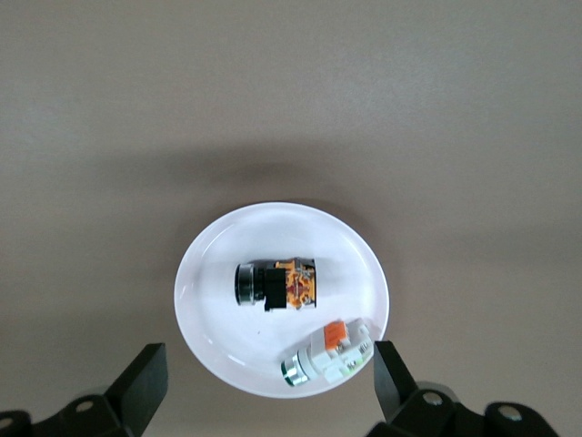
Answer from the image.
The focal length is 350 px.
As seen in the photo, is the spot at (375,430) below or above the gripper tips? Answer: Below.
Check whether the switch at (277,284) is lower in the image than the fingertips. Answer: No.
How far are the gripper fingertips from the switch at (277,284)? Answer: Roughly 11.9 centimetres.
